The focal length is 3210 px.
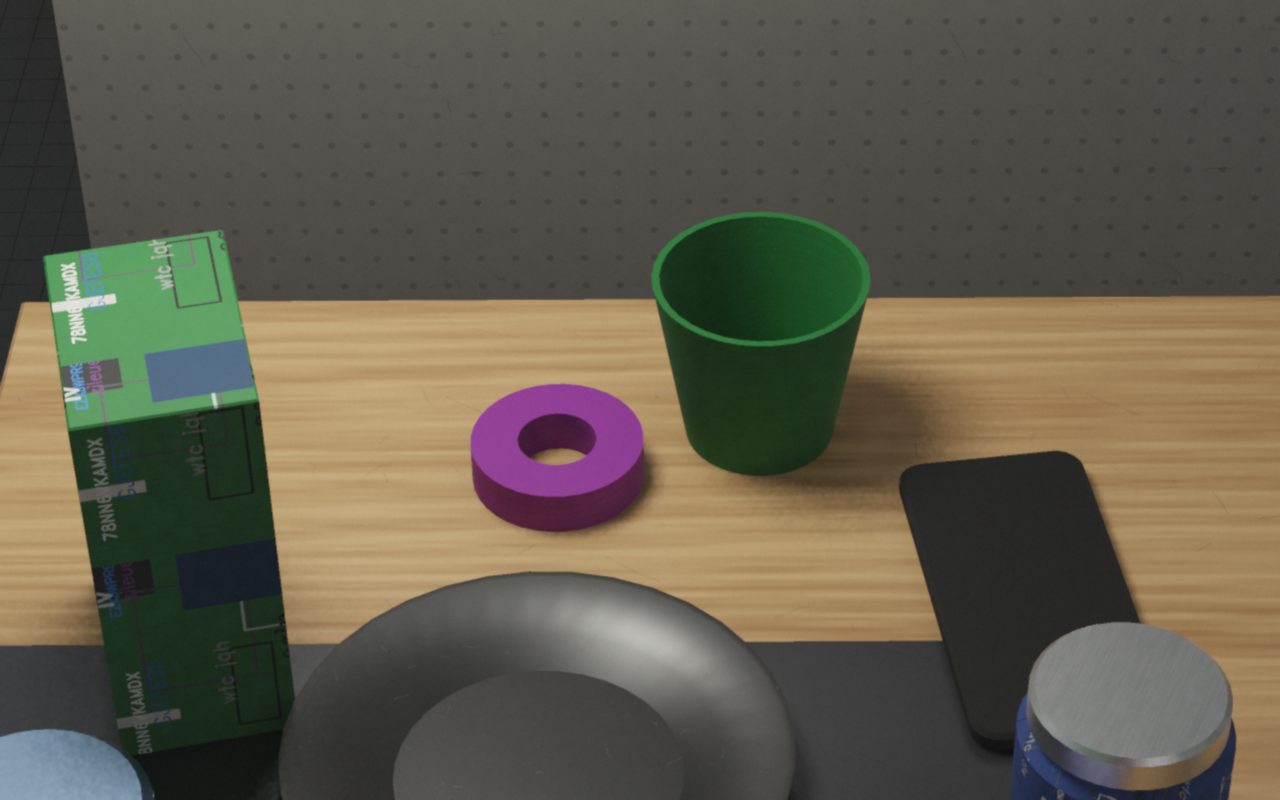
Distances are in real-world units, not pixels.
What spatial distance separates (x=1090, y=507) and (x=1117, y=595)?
0.051 m

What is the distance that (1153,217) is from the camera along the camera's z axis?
1.606 m

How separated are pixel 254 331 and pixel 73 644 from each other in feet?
0.654

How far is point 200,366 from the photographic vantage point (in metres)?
1.116

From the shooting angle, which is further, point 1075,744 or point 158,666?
point 158,666

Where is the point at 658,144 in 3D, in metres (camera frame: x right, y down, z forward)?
(0.009, -0.126, 1.580)

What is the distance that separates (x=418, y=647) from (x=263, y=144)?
437mm

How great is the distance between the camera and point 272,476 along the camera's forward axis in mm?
1317

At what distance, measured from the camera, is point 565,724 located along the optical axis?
1.199m

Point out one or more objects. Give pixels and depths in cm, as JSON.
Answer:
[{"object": "phone", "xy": [1010, 571], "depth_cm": 125.3}]

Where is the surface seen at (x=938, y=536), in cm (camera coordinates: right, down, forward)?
(11.8, 5.4, 126.9)

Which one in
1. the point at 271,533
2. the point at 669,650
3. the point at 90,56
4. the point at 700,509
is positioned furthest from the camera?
the point at 90,56

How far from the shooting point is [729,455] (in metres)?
1.306

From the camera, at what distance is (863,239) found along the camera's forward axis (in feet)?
5.304

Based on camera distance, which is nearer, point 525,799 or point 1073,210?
point 525,799

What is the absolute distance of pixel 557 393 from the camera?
1325 millimetres

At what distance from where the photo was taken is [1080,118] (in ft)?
5.143

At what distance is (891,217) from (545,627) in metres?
0.448
